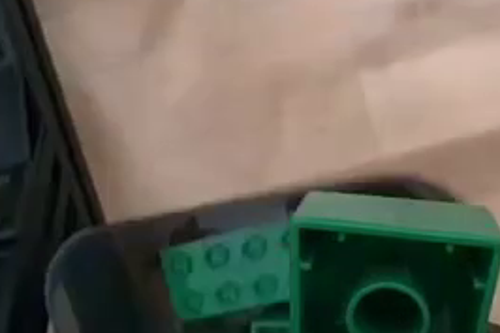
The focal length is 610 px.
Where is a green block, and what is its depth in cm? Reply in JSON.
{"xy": [222, 269], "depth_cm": 24.7}
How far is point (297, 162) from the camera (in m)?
0.261
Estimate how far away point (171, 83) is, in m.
0.260
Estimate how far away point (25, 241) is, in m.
0.219
